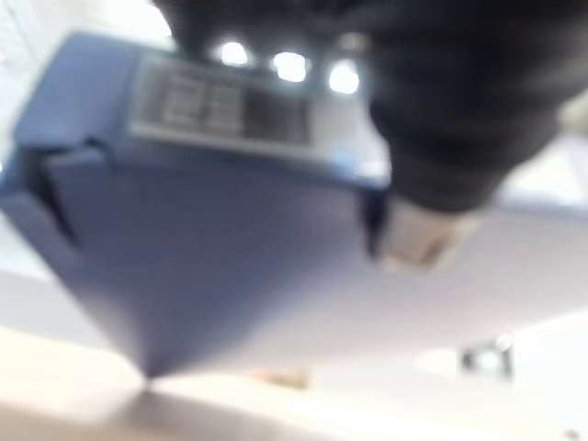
From the lens, the point at x=163, y=208 is about 8 cm away.
For the point at x=356, y=197 versus the point at x=499, y=240, the deeper object is the point at x=499, y=240.
Of the point at x=414, y=243 and the point at x=118, y=329, the more distant from the viewpoint is the point at x=118, y=329.
The distance from the camera to the point at x=482, y=308 is 15 cm.
From the viewpoint of this photo, the point at x=400, y=236 is 9 cm away.
The straight-line distance between the point at x=163, y=208 and the point at x=400, y=236 is 7 cm.
